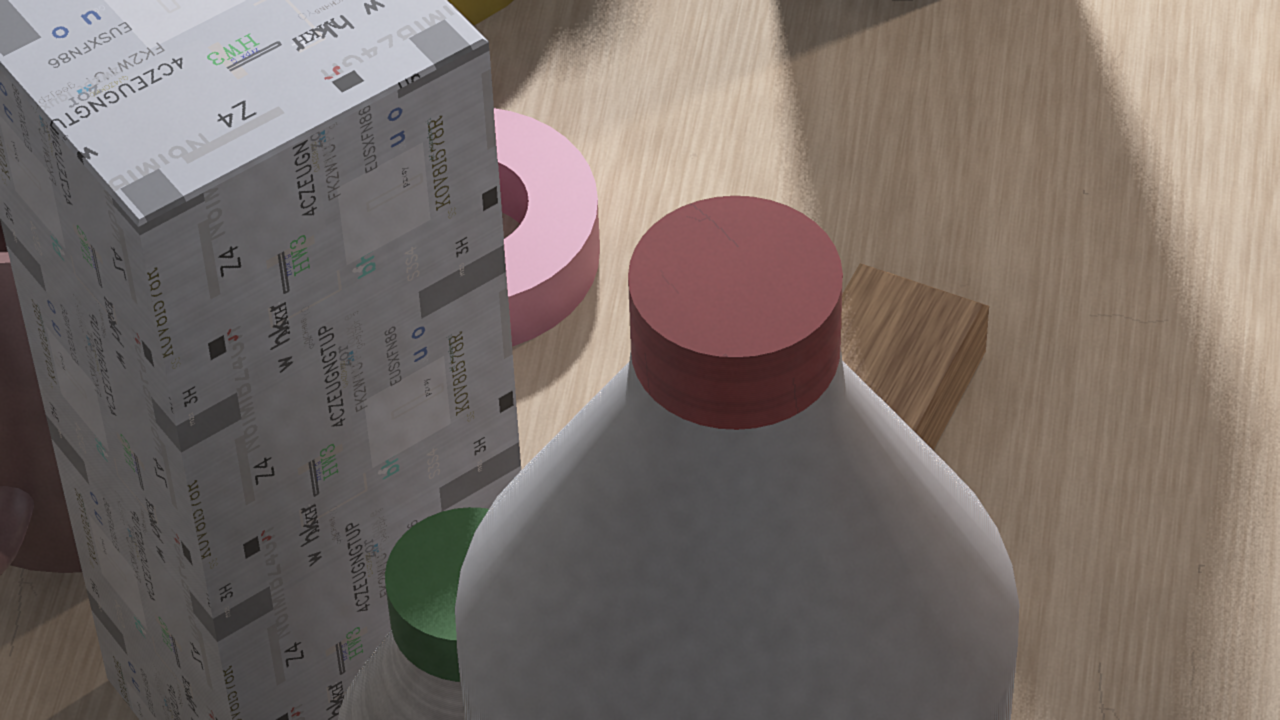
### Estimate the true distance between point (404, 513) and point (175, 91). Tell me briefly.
Estimated: 12.5 cm.

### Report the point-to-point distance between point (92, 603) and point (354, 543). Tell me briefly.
About 9.7 cm, straight-line.

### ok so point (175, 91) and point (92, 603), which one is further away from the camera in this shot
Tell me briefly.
I'd go with point (92, 603).

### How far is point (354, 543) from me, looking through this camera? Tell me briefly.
It's roughly 75.4 cm from the lens.

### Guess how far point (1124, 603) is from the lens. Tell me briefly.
85.8 cm or so.

